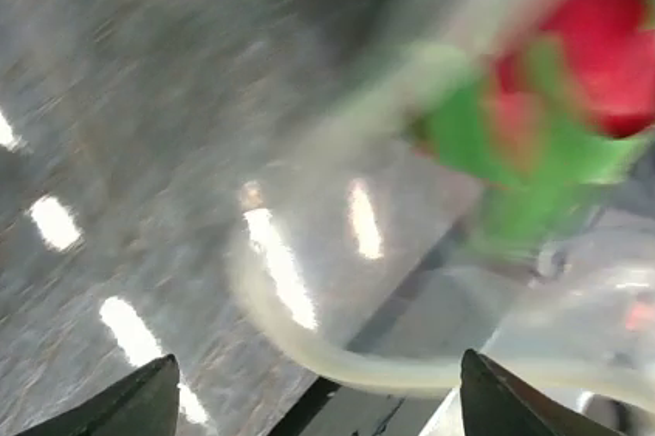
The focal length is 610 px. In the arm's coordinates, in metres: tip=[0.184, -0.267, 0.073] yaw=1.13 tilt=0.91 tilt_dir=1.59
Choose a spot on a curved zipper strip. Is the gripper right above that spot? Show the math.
Curved zipper strip: at (333, 361)
Spot straight below the gripper: (149, 277)
Error right in the picture ≈ 0.093 m
Error up in the picture ≈ -0.084 m
Picture right, in the arm's axes = (cos(yaw), sin(yaw)) = (cos(1.13), sin(1.13)) = (0.427, 0.904)
Picture up, in the arm's axes = (-sin(yaw), cos(yaw)) = (-0.904, 0.427)
Move = error right · picture right + error up · picture up = 0.093 · (0.427, 0.904) + (-0.084) · (-0.904, 0.427) = (0.116, 0.048) m
New position = tip + move = (0.184, -0.267) + (0.116, 0.048) = (0.300, -0.219) m
Length of the move = √(0.116² + 0.048²) = 0.126 m
Lined up (within 0.02 m)? 0.126 ≥ 0.02, so no
